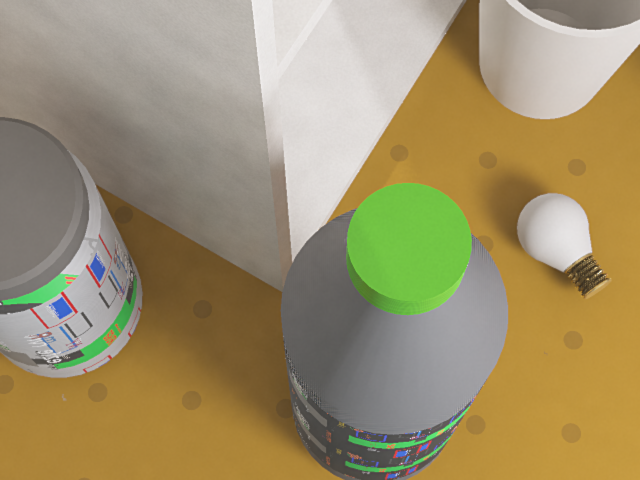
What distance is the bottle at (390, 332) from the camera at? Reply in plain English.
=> I'd say 0.314 m.
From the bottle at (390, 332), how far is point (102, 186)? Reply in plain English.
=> Around 0.235 m.
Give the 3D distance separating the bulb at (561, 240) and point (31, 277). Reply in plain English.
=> Around 0.214 m, point to point.
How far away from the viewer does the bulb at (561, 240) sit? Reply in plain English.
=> Roughly 0.484 m.
